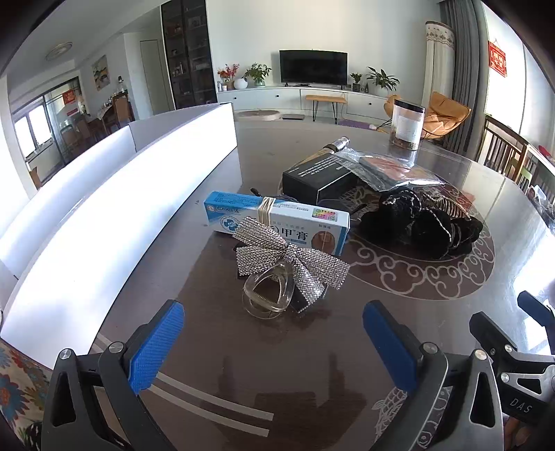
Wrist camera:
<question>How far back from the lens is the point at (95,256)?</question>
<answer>15.0 cm</answer>
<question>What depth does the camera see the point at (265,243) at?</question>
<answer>15.1 cm</answer>
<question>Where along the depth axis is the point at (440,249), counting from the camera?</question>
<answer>17.7 cm</answer>
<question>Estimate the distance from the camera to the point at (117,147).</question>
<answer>38.5 cm</answer>
